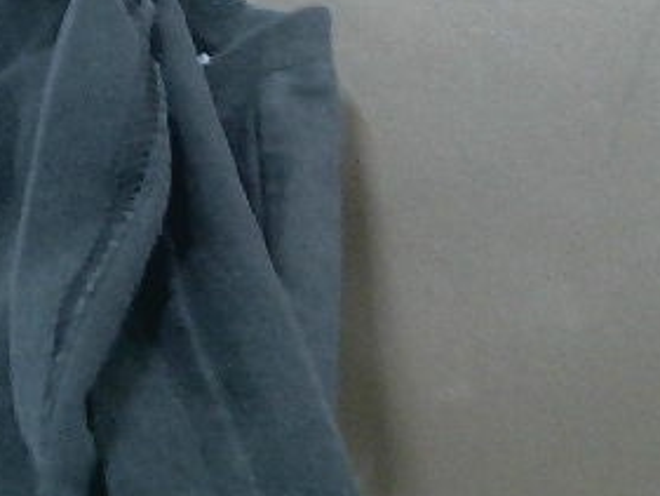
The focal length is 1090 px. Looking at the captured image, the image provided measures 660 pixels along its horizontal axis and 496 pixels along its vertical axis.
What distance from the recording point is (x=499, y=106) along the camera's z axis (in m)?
0.253

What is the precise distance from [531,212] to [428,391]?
0.150ft

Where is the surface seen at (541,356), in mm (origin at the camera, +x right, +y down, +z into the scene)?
(45, 23, 245)

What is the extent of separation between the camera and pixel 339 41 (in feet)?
0.871

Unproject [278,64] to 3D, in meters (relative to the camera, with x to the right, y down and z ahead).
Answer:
(-0.012, -0.044, 0.261)

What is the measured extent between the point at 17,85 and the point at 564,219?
14.0 centimetres

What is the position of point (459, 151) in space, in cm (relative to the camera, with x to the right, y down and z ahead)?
(2.9, -2.2, 25.5)

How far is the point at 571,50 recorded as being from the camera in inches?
9.87

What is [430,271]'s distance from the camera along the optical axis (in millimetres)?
253

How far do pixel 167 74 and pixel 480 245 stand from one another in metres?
0.082

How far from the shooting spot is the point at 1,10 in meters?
0.280

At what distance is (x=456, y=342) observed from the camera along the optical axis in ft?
0.820

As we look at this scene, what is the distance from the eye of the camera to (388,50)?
262mm

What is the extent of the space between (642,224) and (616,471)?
52 millimetres

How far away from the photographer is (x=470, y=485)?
0.245 m

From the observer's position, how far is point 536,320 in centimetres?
24.6
